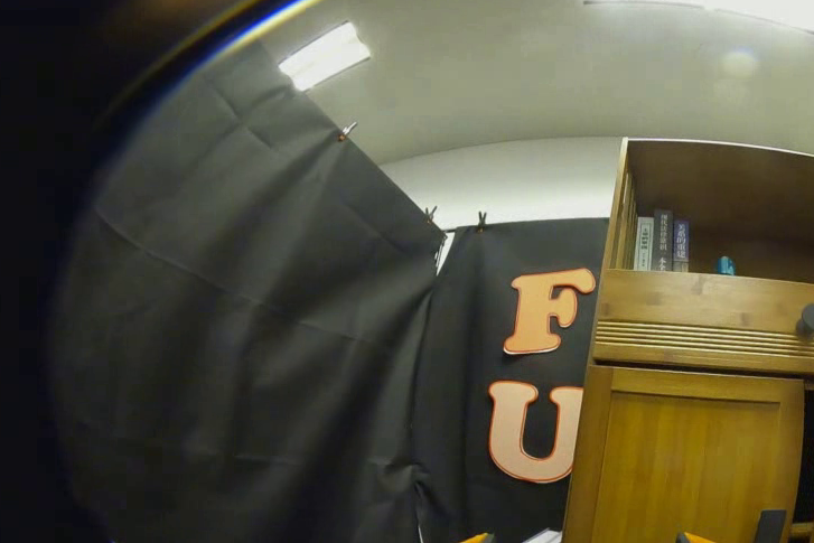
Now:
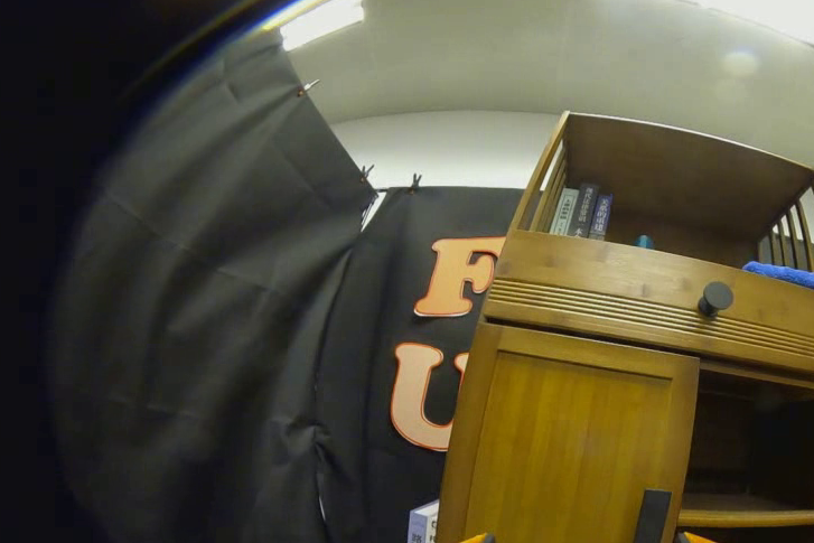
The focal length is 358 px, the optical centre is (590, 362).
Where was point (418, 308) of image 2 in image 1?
[507, 346]
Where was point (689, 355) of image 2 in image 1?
[793, 378]
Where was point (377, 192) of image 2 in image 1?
[446, 233]
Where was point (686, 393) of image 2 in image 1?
[794, 415]
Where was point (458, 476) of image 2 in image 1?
[580, 510]
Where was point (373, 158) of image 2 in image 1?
[433, 198]
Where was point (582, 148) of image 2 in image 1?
[647, 174]
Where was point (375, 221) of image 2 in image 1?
[449, 262]
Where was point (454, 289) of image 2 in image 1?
[540, 325]
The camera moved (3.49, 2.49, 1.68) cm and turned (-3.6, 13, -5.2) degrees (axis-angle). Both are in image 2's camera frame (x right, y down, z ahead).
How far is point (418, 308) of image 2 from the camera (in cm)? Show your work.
Match in image 1: (507, 346)
Lens distortion: too large to triangulate
Estimated depth ≈ 96.1 cm
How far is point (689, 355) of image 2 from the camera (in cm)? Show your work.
Match in image 1: (793, 378)
Lens distortion: too large to triangulate
Estimated depth ≈ 44.5 cm
